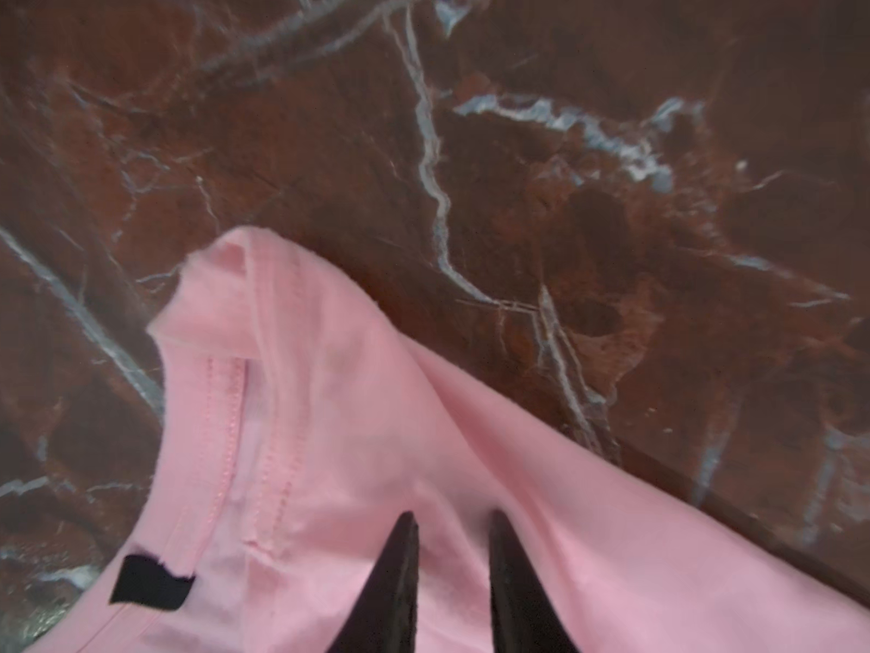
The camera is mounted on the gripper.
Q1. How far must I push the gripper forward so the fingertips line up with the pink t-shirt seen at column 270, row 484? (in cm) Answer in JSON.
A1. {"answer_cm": 1.3}

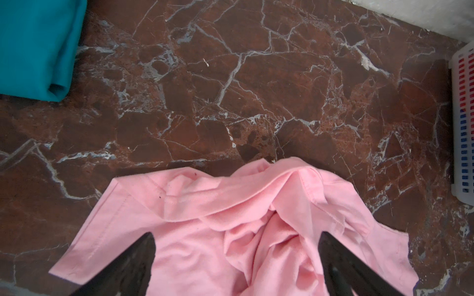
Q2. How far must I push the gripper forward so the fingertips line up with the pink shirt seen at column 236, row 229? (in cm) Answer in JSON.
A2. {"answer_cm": 6.5}

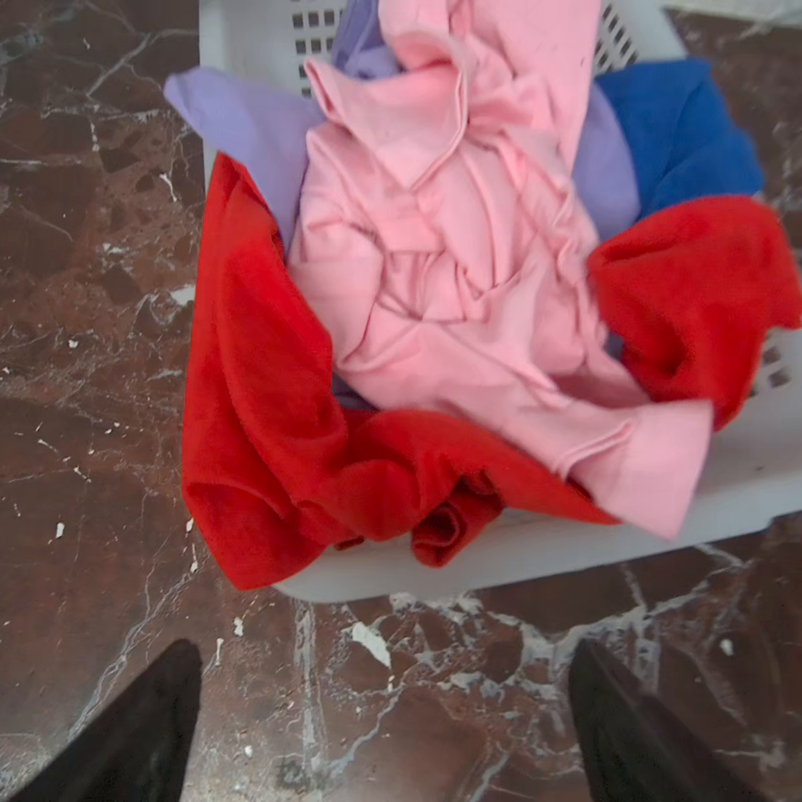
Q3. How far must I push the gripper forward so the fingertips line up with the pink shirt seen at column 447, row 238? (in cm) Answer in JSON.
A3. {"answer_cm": 15.6}

